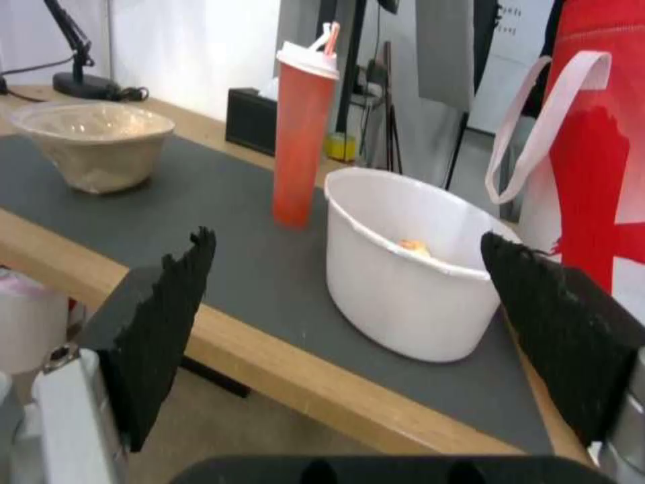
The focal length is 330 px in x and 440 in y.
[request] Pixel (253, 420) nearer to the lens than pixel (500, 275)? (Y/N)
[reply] N.
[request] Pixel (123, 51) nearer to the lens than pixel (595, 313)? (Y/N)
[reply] N.
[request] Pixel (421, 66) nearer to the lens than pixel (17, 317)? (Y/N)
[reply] N.
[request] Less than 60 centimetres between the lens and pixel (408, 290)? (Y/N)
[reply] Y.
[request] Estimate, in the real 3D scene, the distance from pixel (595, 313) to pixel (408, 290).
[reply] 20.7 centimetres.
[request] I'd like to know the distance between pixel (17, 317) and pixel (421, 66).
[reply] 202.8 centimetres.
